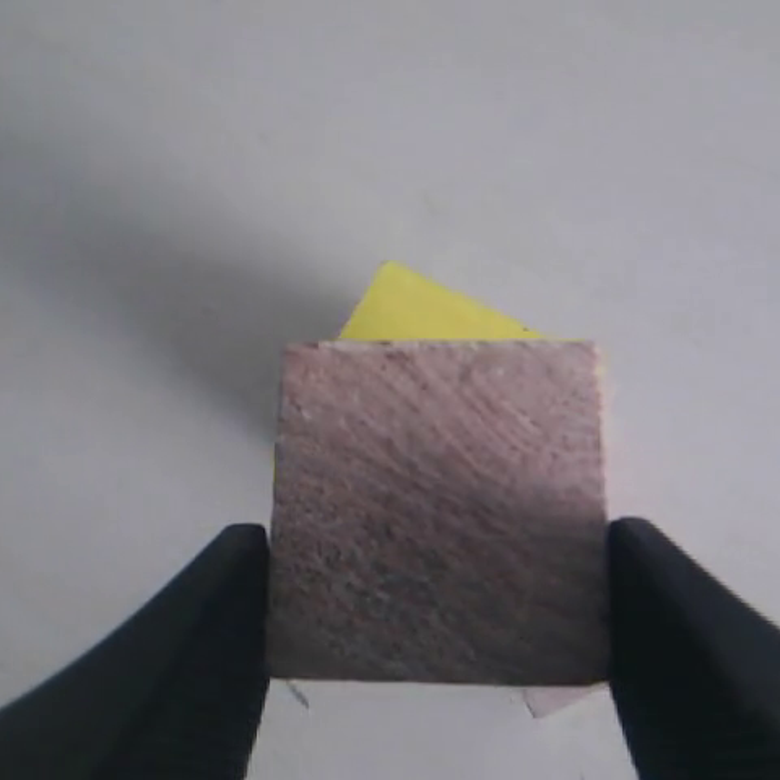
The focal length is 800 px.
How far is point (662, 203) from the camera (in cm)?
34.9
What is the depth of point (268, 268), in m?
0.37
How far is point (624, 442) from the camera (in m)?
0.33
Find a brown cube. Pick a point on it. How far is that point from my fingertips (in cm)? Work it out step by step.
Where the fingertips would meet: at (437, 583), depth ≈ 12.0 cm
Brown cube: at (437, 532), depth ≈ 11.1 cm
Ahead = object depth − fingertip depth = 11.1 − 12.0 = -0.9 cm
Right of the fingertips ≈ 0.0 cm
Down from the fingertips ≈ -1.0 cm
Distance = √(ahead² + right² + down²) = √((-0.9)² + 0.0² + (-1.0)²) = 1.3 cm
